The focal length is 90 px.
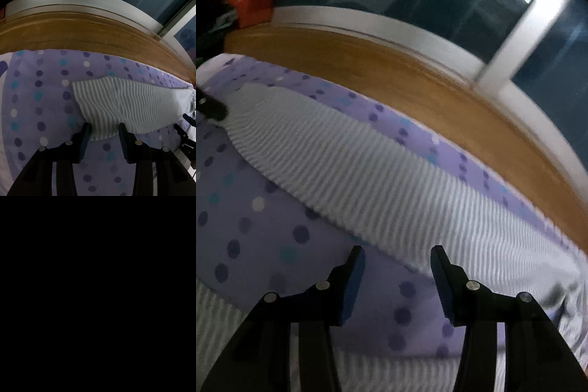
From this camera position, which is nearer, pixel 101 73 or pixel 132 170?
pixel 132 170

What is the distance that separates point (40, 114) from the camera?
95 millimetres

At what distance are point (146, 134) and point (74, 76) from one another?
0.159 meters

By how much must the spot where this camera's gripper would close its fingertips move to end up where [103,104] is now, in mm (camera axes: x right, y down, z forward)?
(-1, -31, 9)

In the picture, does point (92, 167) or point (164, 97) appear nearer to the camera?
point (92, 167)

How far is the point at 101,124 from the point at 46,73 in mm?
108

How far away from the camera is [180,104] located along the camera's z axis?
8.33 inches

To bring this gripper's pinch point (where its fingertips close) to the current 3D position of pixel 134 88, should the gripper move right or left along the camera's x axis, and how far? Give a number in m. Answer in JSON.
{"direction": "right", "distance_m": 0.059}

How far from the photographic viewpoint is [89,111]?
0.404 feet

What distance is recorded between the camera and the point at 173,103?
7.80 inches

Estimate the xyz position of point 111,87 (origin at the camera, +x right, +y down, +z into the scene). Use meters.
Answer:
(0.022, -0.017, 0.147)

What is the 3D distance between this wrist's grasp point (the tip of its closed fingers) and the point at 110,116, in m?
0.017

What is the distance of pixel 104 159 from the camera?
3.92 inches

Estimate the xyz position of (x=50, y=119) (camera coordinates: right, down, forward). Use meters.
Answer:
(-0.058, 0.025, 0.099)

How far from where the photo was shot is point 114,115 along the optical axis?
0.136 metres

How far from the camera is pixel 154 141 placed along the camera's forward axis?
0.143 metres

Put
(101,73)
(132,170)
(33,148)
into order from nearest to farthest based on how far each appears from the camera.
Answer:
(33,148), (132,170), (101,73)

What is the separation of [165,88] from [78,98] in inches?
8.91

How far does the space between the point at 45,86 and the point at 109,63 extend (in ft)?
0.388

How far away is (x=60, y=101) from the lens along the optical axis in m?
0.112

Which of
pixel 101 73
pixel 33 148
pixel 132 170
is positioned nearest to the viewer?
pixel 33 148

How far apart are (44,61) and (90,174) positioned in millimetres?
172

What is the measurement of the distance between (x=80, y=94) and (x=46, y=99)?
4.7 cm

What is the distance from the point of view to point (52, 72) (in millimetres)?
119

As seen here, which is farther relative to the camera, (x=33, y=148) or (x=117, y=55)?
(x=117, y=55)

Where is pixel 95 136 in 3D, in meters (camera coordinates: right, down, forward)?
(-0.004, 0.049, 0.113)

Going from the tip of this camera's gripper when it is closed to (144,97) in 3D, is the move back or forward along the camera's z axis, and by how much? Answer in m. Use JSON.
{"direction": "forward", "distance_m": 0.042}
